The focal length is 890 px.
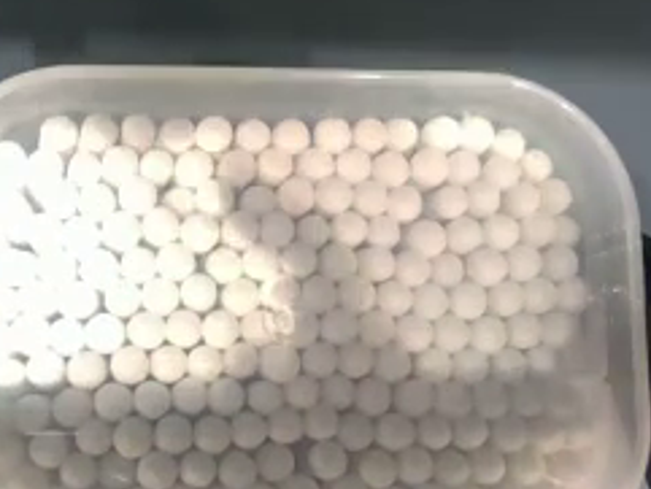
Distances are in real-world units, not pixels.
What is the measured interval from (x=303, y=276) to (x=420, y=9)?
5.00 inches

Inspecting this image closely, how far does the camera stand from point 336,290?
4.27 inches

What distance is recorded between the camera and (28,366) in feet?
0.327

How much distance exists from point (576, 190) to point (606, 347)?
20 mm

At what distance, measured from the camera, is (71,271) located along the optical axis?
10.2 cm

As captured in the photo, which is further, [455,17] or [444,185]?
[455,17]

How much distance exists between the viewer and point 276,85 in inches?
4.39

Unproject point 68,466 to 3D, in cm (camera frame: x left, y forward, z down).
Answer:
(2.9, 9.9, 2.6)

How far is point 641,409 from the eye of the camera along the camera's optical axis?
11.2 centimetres

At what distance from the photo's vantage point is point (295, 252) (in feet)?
0.355

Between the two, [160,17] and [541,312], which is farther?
[160,17]

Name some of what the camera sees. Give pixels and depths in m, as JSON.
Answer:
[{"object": "swab box", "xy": [274, 314], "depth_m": 0.106}]

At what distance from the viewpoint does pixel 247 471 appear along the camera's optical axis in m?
0.103

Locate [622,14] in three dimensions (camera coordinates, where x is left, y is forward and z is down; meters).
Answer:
(-0.070, 0.227, -0.054)

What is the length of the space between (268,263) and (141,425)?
0.080ft

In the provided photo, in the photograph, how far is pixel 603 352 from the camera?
4.50 inches

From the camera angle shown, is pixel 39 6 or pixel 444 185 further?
pixel 39 6
